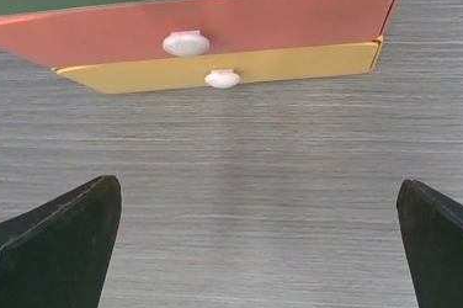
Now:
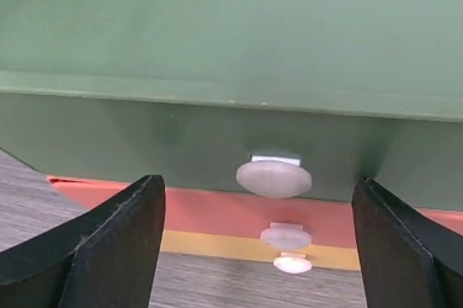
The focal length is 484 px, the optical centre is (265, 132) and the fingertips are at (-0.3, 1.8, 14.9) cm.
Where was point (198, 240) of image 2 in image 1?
[132, 71]
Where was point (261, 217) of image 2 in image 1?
[158, 28]
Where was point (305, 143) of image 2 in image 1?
out of view
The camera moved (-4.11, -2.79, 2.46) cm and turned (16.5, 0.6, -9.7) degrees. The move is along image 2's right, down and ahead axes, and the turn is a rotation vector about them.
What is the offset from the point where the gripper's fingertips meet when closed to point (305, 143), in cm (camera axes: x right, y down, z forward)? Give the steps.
In image 1: out of view, so can't triangulate
Depth: about 12.6 cm
Right of the camera = (x - centre x) * depth / focal length = (305 - 265) * 12.6 / 484 = 1.0 cm
Down from the camera = (y - centre y) * depth / focal length = (143 - 132) * 12.6 / 484 = 0.3 cm
From the fingertips = (right, down, depth) - fingertips = (1.0, 0.3, 12.6) - (-0.3, 1.8, 14.9) = (1.3, -1.5, -2.3) cm
Is that point where the fingertips would close? no
